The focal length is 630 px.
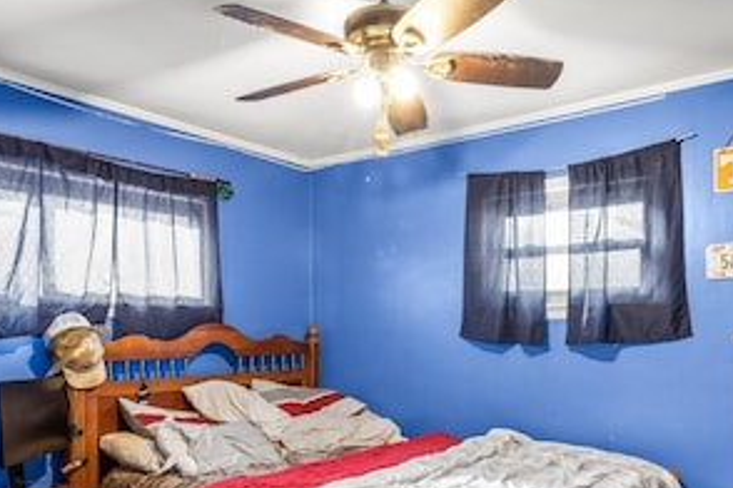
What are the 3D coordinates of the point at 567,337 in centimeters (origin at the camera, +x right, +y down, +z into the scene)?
(110, 52, 336)

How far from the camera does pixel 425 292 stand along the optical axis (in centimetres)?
398

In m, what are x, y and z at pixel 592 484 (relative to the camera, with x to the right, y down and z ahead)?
(0.94, 1.00, 2.45)

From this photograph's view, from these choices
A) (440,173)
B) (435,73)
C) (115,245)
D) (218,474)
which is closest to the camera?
(435,73)

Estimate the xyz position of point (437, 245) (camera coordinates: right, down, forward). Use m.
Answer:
(0.46, 0.03, 3.98)

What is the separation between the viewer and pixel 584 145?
351cm

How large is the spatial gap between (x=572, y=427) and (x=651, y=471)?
1.97 ft

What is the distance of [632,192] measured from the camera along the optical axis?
327cm

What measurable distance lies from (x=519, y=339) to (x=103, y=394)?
7.29ft

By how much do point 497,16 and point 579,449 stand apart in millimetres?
2041

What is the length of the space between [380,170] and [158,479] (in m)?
2.43

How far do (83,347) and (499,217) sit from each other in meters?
2.31

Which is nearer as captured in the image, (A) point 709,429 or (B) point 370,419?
(A) point 709,429

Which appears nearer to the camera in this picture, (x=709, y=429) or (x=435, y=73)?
(x=435, y=73)

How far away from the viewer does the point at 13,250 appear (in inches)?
118

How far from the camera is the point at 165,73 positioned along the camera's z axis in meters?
3.13

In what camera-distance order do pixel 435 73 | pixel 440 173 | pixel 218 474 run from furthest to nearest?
pixel 440 173
pixel 218 474
pixel 435 73

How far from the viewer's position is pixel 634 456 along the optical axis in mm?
3058

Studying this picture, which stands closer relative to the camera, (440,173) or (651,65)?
(651,65)

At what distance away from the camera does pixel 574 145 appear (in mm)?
3543

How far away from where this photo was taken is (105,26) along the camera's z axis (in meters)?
2.68

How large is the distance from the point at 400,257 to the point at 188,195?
4.44ft

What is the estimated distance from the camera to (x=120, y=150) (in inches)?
139
